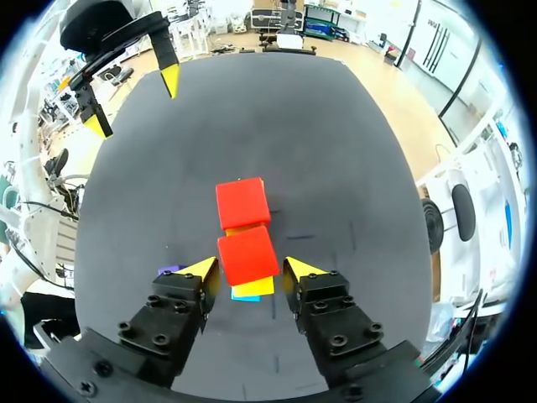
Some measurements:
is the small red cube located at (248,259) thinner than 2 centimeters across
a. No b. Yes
a
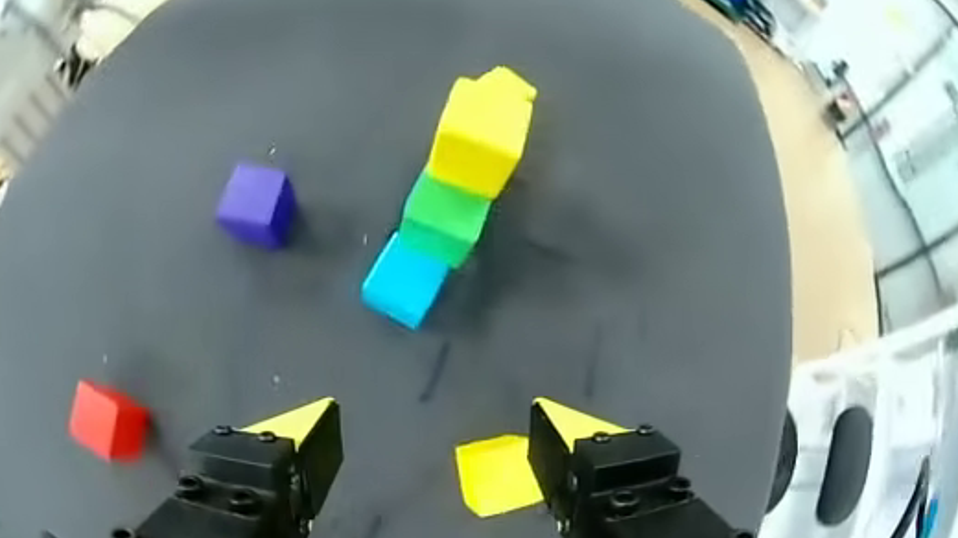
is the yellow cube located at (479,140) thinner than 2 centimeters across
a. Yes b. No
b
